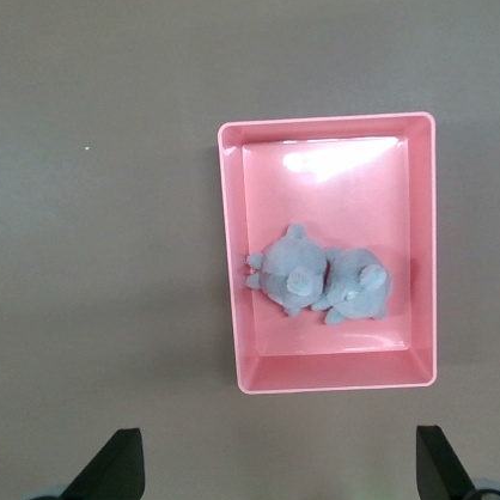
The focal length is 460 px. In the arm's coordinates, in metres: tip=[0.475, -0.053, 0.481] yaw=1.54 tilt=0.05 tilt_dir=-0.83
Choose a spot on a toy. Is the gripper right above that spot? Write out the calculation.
Toy: at (321, 284)
Going straight down, the gripper lands at: (309, 265)
Gap right in the picture ≈ 0.014 m
Gap up in the picture ≈ -0.026 m
Picture right, in the arm's axes = (cos(yaw), sin(yaw)) = (cos(1.54), sin(1.54)) = (0.031, 1.000)
Picture up, in the arm's axes = (-sin(yaw), cos(yaw)) = (-1.000, 0.031)
Move = gap right × picture right + gap up × picture up = 0.014 × (0.031, 1.000) + (-0.026) × (-1.000, 0.031) = (0.026, 0.013) m
New position = tip + move = (0.475, -0.053) + (0.026, 0.013) = (0.501, -0.040) m
Distance to move = √(0.026² + 0.013²) = 0.029 m
Lined up (within 0.02 m)? 0.029 ≥ 0.02, so no
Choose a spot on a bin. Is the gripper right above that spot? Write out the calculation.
Bin: at (235, 263)
Going straight down, the gripper lands at: (309, 265)
Gap right in the picture ≈ -0.091 m
Gap up in the picture ≈ 0.003 m
Picture right, in the arm's axes = (cos(yaw), sin(yaw)) = (cos(1.54), sin(1.54)) = (0.031, 1.000)
Picture up, in the arm's axes = (-sin(yaw), cos(yaw)) = (-1.000, 0.031)
Move = gap right × picture right + gap up × picture up = -0.091 × (0.031, 1.000) + 0.003 × (-1.000, 0.031) = (-0.006, -0.091) m
New position = tip + move = (0.475, -0.053) + (-0.006, -0.091) = (0.469, -0.144) m
Distance to move = √((-0.006)² + (-0.091)²) = 0.091 m
Lined up (within 0.02 m)? 0.091 ≥ 0.02, so no
